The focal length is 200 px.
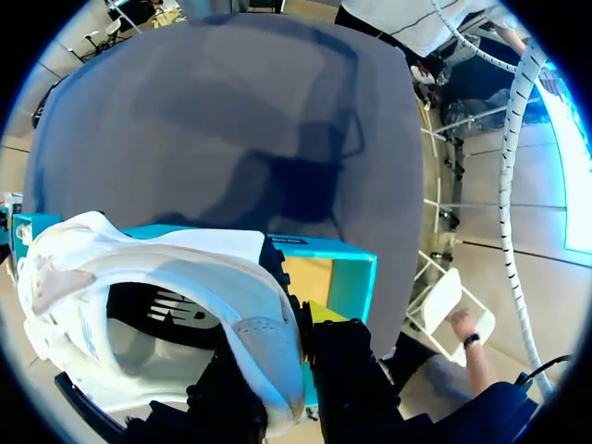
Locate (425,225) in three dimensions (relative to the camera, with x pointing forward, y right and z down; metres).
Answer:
(1.313, 1.051, -0.012)

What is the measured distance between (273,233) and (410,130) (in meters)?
0.425

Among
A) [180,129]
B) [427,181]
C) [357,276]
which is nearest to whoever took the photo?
[357,276]

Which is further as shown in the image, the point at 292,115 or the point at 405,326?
the point at 405,326

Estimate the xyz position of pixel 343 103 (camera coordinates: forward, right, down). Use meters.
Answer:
(0.361, 0.108, -0.273)

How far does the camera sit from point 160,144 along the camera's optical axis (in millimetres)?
304

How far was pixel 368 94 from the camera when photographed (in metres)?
0.369

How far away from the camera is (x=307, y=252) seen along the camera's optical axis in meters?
0.223

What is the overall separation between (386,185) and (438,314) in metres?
1.108

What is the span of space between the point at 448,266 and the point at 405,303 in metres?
1.415

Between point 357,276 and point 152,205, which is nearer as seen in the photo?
point 357,276

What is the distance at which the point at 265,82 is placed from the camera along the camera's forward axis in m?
0.330

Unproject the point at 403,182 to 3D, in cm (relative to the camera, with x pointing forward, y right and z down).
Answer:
(39.6, 25.3, -10.2)

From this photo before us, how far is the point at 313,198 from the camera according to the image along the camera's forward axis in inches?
14.26

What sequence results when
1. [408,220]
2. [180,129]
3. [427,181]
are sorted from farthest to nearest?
[427,181]
[408,220]
[180,129]

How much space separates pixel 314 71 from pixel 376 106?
0.168 m

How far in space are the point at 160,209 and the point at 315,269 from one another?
327 mm

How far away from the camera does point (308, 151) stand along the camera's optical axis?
35.5 centimetres

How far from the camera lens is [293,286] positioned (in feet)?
1.191

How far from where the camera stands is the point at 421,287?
1352 millimetres

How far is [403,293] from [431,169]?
138.8cm

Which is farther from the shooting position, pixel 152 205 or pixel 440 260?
pixel 440 260

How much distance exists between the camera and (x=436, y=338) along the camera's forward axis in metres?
1.113
